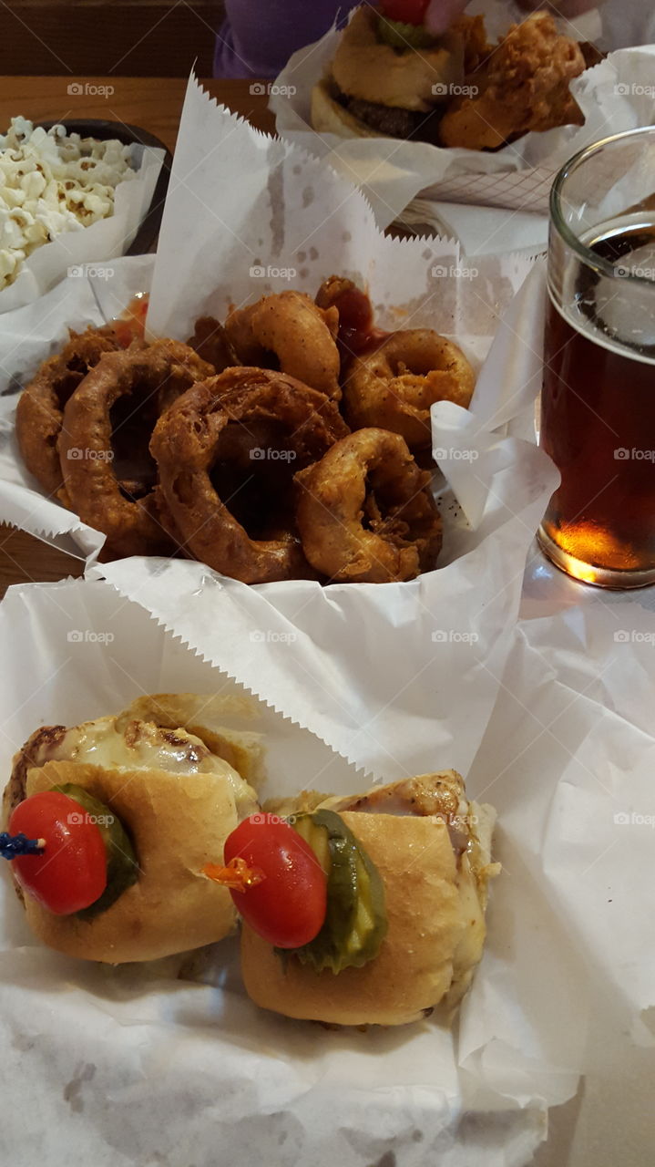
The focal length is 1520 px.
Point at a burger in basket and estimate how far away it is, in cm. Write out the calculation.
Position in the image: (363, 901)
Edge pixels: (242, 950), (489, 850)
Size in the image = √((489 - 242)² + (950 - 850)²) = 266 px
Actual size ≈ 8.8 cm
Distance from the camera = focal length · actual size / size in the image = 1520 · 8.8 / 266 = 50.3 cm
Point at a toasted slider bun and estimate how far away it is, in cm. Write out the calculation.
Position in the image: (409, 941)
Edge pixels: (300, 1017), (491, 829)
Size in the image = √((491 - 300)² + (1017 - 829)²) = 268 px
Actual size ≈ 8.9 cm
Distance from the camera = focal length · actual size / size in the image = 1520 · 8.9 / 268 = 50.5 cm
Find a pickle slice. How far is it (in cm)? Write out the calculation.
Position in the image: (344, 896)
Edge pixels: (332, 811), (353, 966)
Size in the image = √((353 - 332)² + (966 - 811)²) = 156 px
Actual size ≈ 5.1 cm
Distance from the camera = focal length · actual size / size in the image = 1520 · 5.1 / 156 = 49.7 cm
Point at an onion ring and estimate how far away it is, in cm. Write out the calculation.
Position in the image: (239, 436)
Edge pixels: (222, 573), (255, 370)
Size in the image = √((255 - 222)² + (573 - 370)²) = 206 px
Actual size ≈ 8.0 cm
Distance from the camera = focal length · actual size / size in the image = 1520 · 8.0 / 206 = 59.0 cm
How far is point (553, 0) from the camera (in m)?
0.80
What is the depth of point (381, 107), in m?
0.72
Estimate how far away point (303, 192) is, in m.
0.66
